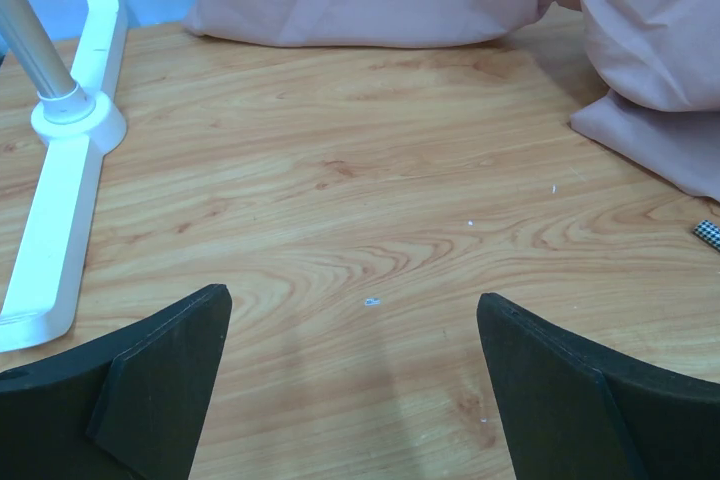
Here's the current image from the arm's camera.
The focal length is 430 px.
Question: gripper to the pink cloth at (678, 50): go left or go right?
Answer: Right

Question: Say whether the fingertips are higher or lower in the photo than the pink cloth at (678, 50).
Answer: Lower

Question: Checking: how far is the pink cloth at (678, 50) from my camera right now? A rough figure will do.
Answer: 25 cm

